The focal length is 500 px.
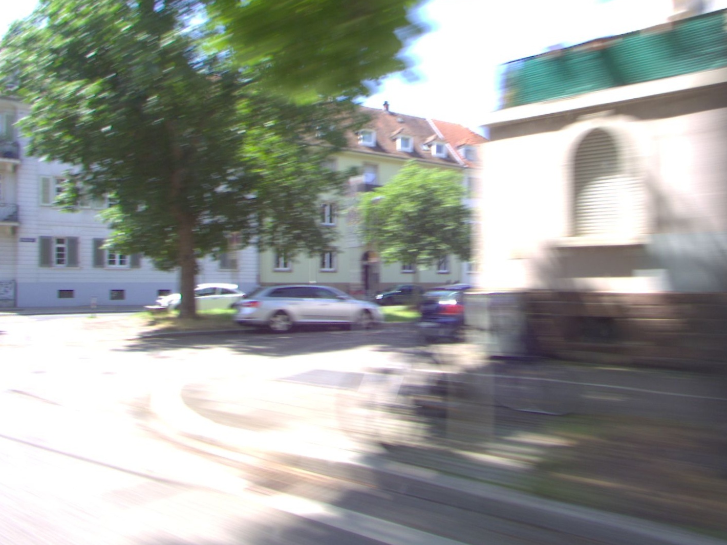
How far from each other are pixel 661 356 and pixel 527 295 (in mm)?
2195

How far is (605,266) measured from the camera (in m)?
7.61

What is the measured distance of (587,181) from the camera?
7896 millimetres

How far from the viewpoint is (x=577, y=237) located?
26.2 ft

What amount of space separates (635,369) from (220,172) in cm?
1354

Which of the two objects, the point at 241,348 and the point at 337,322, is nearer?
the point at 241,348

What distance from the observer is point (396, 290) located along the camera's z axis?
3556 cm

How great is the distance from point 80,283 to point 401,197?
20282 mm

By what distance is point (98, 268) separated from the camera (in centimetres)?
3139

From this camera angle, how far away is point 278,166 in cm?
1836

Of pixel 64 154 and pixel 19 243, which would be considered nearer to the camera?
pixel 64 154

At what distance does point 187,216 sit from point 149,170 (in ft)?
7.47

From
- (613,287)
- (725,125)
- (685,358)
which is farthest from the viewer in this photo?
(613,287)

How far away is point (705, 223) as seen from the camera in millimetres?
6770

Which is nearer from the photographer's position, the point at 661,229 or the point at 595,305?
the point at 661,229

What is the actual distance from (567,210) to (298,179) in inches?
500

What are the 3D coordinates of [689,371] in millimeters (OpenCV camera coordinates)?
(4668, 1368, 6804)

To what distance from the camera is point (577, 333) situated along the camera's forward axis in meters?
7.88

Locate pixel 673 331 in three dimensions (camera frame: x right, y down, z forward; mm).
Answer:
(4516, 829, 6950)

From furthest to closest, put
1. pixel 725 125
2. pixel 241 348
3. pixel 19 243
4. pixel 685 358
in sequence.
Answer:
pixel 19 243, pixel 241 348, pixel 685 358, pixel 725 125

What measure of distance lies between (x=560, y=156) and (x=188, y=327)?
12.7m

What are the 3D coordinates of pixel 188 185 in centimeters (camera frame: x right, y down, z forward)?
(-525, -252, 1575)

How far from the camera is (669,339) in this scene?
6967 mm
